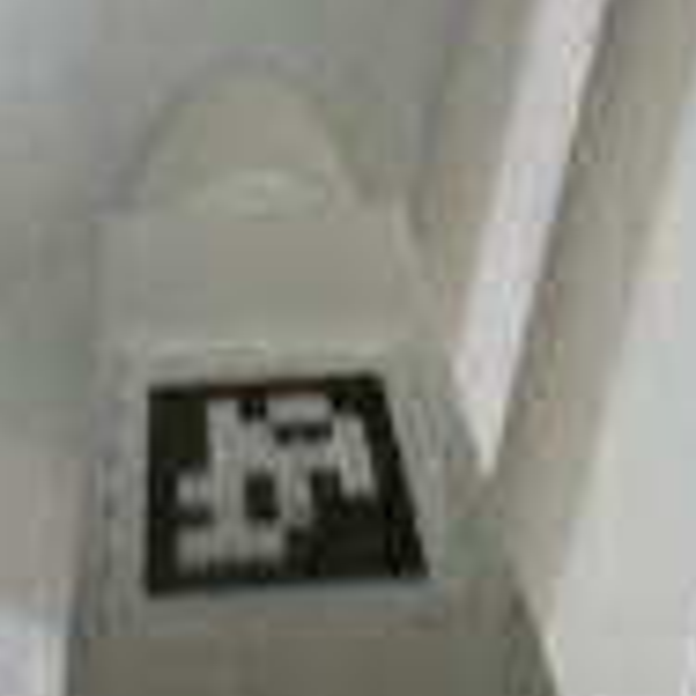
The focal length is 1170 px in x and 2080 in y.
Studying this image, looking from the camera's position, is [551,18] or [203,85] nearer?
[551,18]

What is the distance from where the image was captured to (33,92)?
0.140m

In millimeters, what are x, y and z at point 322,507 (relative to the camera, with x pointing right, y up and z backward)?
(-2, -6, -78)

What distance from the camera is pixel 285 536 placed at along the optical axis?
0.251ft

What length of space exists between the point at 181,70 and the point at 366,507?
7.2 cm

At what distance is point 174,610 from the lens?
72 mm

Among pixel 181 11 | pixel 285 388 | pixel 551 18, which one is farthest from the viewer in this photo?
pixel 181 11

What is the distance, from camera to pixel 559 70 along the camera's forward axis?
12.2 cm

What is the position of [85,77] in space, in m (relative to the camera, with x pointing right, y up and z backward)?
(-0.032, 0.019, -0.141)

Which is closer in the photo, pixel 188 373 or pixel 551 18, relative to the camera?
pixel 188 373

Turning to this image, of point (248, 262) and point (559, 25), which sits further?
point (559, 25)

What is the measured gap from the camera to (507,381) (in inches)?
5.08

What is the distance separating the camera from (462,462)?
0.082m

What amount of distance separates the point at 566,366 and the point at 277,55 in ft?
0.132

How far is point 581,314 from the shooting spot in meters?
0.136

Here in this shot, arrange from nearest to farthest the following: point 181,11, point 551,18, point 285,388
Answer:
point 285,388 → point 551,18 → point 181,11

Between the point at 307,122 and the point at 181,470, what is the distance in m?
0.065

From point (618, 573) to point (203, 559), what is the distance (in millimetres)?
71

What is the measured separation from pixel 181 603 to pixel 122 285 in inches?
1.05

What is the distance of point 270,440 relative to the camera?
0.271 ft

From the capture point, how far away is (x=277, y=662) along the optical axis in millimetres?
69

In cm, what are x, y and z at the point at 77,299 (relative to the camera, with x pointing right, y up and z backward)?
(-3.4, 0.3, -14.7)
